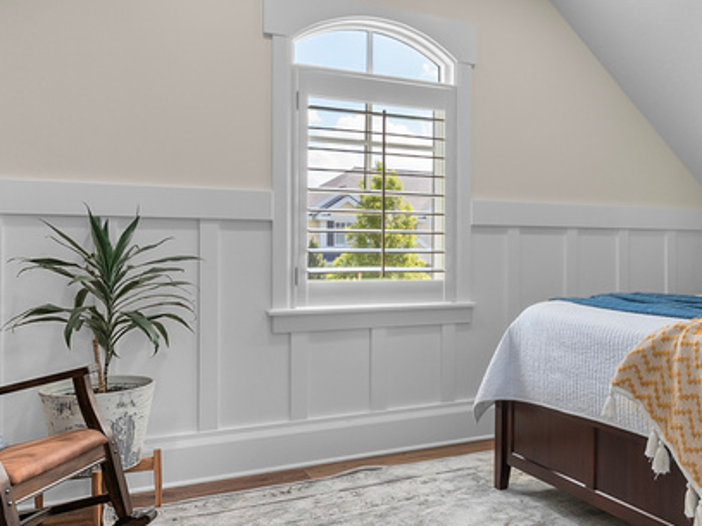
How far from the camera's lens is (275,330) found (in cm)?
375

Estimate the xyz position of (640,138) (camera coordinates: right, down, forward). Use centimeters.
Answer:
(167, -72, 444)

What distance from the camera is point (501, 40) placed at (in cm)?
411

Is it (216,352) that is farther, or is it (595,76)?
(595,76)

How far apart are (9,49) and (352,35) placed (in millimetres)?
1365

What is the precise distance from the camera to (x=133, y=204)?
3.55 meters

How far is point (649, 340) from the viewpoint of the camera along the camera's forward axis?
7.38ft

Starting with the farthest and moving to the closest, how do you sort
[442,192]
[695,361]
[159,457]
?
[442,192]
[159,457]
[695,361]

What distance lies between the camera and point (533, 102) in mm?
4180

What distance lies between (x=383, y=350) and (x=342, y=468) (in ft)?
1.85

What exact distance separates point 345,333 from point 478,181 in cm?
99

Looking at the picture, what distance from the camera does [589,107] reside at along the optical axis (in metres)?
4.31

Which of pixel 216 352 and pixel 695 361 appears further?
pixel 216 352

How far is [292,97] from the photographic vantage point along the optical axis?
3.74m

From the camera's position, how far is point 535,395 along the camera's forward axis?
2.91 metres

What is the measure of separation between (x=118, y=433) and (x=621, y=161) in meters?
2.85

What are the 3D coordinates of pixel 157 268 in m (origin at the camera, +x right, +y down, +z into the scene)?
(-0.73, 0.02, 3.56)

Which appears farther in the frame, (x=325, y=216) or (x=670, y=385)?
(x=325, y=216)

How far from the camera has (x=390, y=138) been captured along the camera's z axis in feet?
12.8

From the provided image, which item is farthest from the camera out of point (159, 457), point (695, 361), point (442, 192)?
point (442, 192)

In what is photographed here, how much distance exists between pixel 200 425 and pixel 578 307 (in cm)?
171

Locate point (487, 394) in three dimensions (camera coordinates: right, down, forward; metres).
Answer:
(0.53, 0.51, 3.12)

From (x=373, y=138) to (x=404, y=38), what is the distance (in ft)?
1.76
